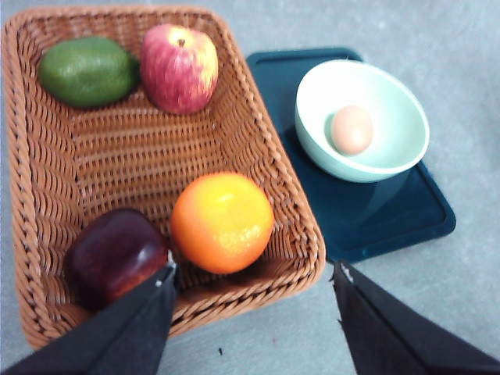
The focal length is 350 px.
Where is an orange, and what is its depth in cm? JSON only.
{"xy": [223, 218], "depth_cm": 24.8}
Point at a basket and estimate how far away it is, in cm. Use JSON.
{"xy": [82, 164], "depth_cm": 30.8}
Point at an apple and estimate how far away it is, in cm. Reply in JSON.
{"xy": [180, 62], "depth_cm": 30.0}
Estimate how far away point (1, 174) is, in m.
0.299
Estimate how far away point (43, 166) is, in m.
0.261
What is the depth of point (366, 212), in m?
0.363
